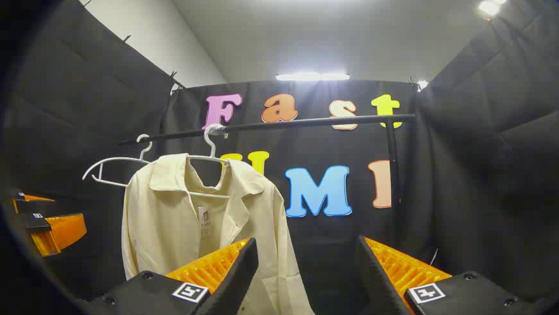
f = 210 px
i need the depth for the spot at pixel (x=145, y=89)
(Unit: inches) 44.1 inches
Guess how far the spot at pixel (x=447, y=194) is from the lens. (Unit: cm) 74.7 centimetres
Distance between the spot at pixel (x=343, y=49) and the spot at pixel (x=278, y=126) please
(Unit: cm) 268.6 centimetres
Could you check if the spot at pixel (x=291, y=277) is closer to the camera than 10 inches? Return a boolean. false
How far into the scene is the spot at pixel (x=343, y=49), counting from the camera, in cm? 239.6 centimetres
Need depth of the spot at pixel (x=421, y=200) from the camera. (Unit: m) 0.880 metres
